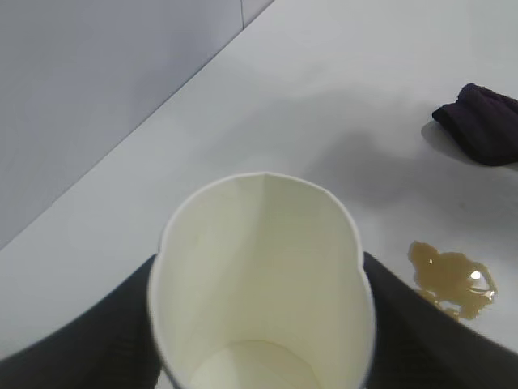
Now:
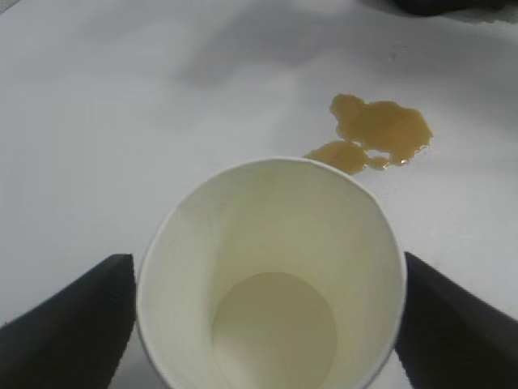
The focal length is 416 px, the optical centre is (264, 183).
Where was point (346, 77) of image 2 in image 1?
[421, 224]
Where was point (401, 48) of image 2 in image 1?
[469, 198]
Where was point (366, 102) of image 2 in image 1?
[439, 252]
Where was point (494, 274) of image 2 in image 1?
out of view
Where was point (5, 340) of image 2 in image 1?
on the gripper
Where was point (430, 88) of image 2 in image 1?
[494, 243]
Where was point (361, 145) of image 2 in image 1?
[435, 295]
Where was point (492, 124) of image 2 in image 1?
out of view
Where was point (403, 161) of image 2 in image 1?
[472, 315]
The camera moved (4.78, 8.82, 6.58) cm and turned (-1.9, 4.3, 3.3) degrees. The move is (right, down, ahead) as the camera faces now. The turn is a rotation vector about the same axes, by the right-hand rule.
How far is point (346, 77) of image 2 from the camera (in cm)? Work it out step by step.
Match in image 1: (421, 224)
Lens distortion: small
Corrected for the turn = (421, 224) rotated by (1.9, -4.3, -3.3) degrees = (388, 201)
Shift in y = 201 - 77 = 124 px
Pixels from centre = 201 - 183 = 18 px
Depth = (focal length · move down - pixels from centre · move ahead) / shift = (416 · 8.82 - 18 · 6.58) / 124 = (3669.12 - 118.44) / 124 = 3550.68 / 124 = 28.6 cm
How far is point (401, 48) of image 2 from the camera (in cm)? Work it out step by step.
Match in image 1: (469, 198)
Lens distortion: small
Corrected for the turn = (469, 198) rotated by (1.9, -4.3, -3.3) degrees = (432, 173)
Shift in y = 173 - 48 = 125 px
Pixels from centre = 173 - 183 = -10 px
Depth = (focal length · move down - pixels from centre · move ahead) / shift = (416 · 8.82 - (-10) · 6.58) / 125 = (3669.12 - (-65.8)) / 125 = 3734.92 / 125 = 29.9 cm
